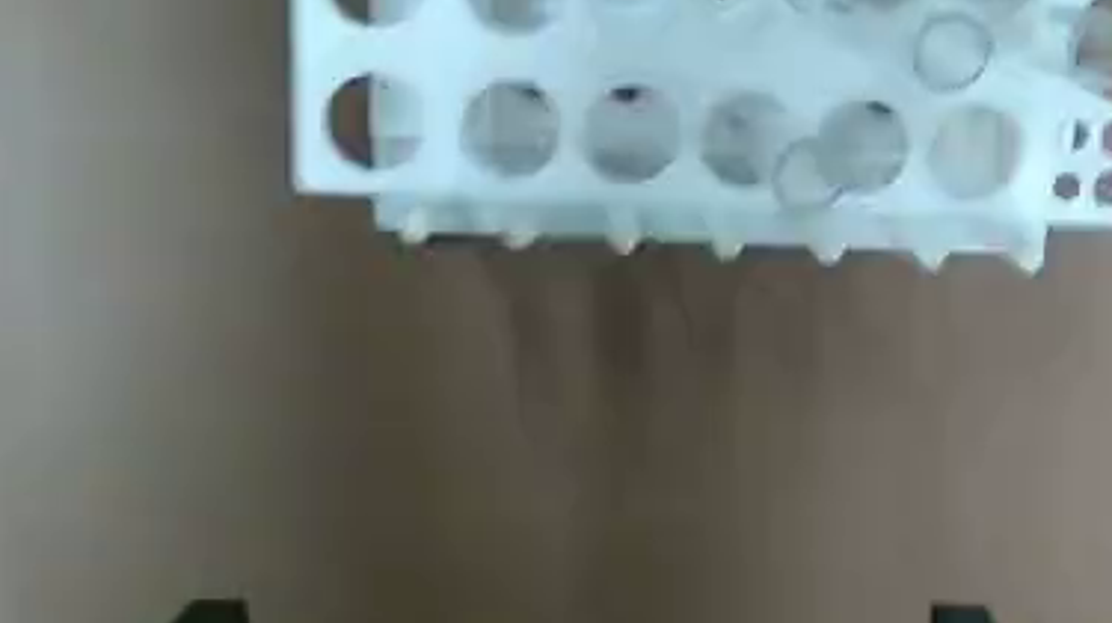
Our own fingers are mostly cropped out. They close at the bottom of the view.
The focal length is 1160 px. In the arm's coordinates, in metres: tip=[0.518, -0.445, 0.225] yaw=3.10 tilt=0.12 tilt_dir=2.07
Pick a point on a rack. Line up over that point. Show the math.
Rack: at (591, 84)
Spot straight below the gripper: (600, 241)
Offset right in the image ≈ 0.000 m
Offset up in the image ≈ 0.060 m
Image right, in the arm's axes = (cos(yaw), sin(yaw)) = (cos(3.10), sin(3.10)) = (-0.999, 0.042)
Image up, in the arm's axes = (-sin(yaw), cos(yaw)) = (-0.042, -0.999)
Move = offset right * image right + offset up * image up = 0.000 * (-0.999, 0.042) + 0.060 * (-0.042, -0.999) = (-0.003, -0.060) m
Target = tip + move = (0.518, -0.445) + (-0.003, -0.060) = (0.515, -0.505) m
Distance to move = sqrt((-0.003)^2 + (-0.060)^2) = 0.060 m
Lined up to begin with (within 0.02 m)? 0.060 >= 0.02, so no
